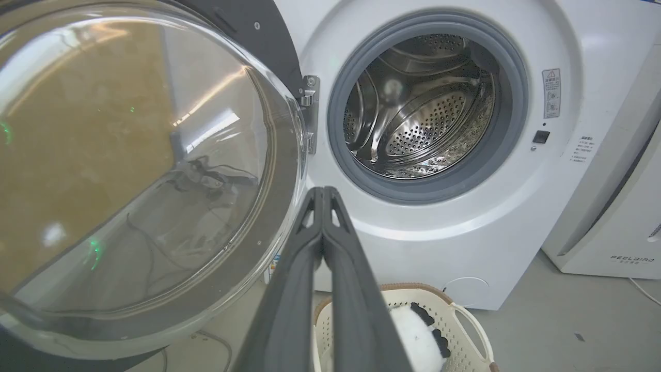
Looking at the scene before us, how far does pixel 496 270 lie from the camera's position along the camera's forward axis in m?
0.556

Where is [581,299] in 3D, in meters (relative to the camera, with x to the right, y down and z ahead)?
(0.749, 0.351, 0.691)

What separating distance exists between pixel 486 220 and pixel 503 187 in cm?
7.4

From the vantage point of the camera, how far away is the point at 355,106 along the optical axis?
2.616ft

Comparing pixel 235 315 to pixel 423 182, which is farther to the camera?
pixel 235 315

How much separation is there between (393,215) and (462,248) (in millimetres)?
166

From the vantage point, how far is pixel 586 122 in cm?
38.5

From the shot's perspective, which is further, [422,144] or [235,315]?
[422,144]

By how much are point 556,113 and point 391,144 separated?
47.5 cm

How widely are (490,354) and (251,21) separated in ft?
1.962

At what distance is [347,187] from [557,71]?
394 millimetres

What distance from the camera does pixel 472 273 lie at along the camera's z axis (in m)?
0.566

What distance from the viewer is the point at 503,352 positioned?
0.562m

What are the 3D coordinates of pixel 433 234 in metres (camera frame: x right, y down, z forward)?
(0.224, 0.116, 0.533)

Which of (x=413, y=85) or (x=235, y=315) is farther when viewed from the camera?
(x=413, y=85)

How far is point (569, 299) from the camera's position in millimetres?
692

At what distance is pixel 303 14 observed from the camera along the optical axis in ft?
1.201

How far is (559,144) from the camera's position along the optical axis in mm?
418

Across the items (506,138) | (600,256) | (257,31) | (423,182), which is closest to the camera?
(257,31)

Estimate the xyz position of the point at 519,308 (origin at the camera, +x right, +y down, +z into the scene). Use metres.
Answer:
(0.528, 0.354, 0.667)

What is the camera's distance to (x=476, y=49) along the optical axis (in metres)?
0.394

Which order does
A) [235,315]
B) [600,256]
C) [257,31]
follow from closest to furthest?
[257,31], [235,315], [600,256]

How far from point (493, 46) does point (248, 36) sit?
0.352 m
